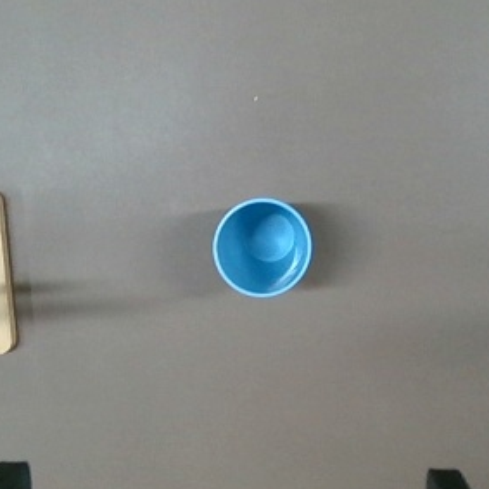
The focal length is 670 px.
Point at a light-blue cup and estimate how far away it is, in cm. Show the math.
Pixel: (263, 241)
Opposite edges: (262, 197), (262, 296)
Size in pixels = 296 - 197 = 99 px
True size ≈ 8.6 cm
Distance from the camera = focal length · true size / size in pixels = 670 · 8.6 / 99 = 58.2 cm
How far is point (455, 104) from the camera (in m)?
0.62
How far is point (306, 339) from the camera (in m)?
0.65
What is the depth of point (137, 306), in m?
0.65
